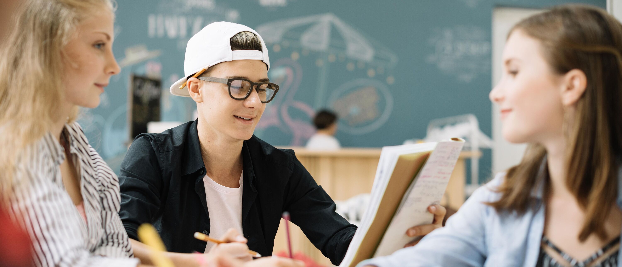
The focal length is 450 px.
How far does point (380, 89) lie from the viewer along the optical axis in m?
5.49

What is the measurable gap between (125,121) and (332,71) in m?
2.47

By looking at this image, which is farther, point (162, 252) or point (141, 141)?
point (141, 141)

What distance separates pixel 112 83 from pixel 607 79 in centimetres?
502

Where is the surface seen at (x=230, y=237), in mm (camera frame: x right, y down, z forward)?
(-160, 208, 890)

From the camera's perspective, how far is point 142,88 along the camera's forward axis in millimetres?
3141

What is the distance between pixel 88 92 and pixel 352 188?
10.7ft

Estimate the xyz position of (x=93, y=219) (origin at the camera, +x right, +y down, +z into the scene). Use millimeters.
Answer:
(-414, 163, 847)

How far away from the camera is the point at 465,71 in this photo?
18.4 ft

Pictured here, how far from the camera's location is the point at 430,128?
18.1 ft

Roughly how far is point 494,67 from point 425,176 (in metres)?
5.32

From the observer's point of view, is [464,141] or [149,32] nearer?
[464,141]

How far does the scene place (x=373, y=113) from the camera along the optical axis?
5.46 metres

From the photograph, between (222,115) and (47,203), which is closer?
(47,203)

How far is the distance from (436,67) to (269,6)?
7.23ft

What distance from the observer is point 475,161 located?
18.0 feet

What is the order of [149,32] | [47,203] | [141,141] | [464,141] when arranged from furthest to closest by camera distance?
[149,32] → [141,141] → [464,141] → [47,203]

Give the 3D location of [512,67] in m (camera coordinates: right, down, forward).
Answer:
(0.36, -0.12, 0.78)

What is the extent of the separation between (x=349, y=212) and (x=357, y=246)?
2032mm

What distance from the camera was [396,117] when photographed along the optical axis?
5.48 m

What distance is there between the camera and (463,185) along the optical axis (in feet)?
13.3

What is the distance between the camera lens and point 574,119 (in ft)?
2.39

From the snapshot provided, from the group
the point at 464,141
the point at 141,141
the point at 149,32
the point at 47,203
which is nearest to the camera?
the point at 47,203
